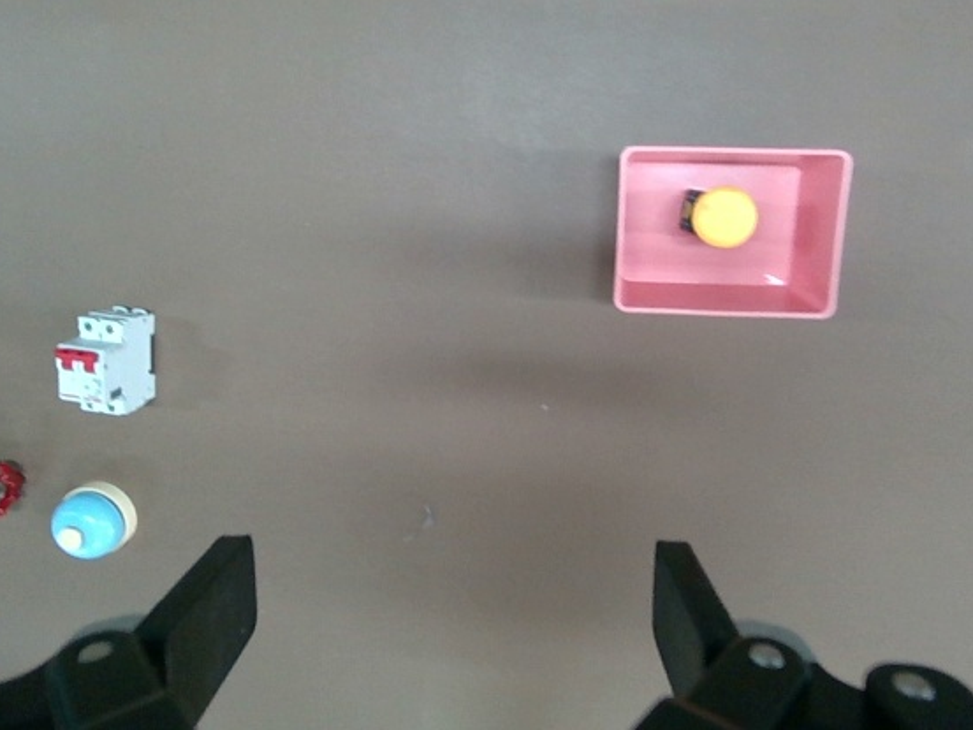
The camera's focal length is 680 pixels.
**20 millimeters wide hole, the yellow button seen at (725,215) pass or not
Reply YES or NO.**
NO

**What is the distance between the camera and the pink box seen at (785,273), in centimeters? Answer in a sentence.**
The depth of the pink box seen at (785,273) is 51.3 centimeters.

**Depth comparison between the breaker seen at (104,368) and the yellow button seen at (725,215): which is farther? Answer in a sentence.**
Looking at the breaker seen at (104,368) and the yellow button seen at (725,215), the one further back is the breaker.

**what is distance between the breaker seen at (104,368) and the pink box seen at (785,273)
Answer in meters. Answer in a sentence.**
The direct distance between the breaker seen at (104,368) and the pink box seen at (785,273) works out to 0.519 meters.

